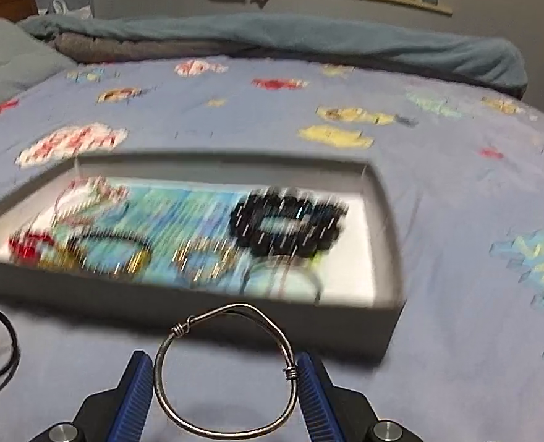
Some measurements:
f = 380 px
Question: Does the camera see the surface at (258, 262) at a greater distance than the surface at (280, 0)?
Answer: No

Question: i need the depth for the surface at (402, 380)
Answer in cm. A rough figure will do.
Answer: 16 centimeters

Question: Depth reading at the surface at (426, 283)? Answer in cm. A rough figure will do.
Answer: 23 centimeters

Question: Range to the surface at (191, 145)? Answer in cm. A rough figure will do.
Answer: 45 centimeters

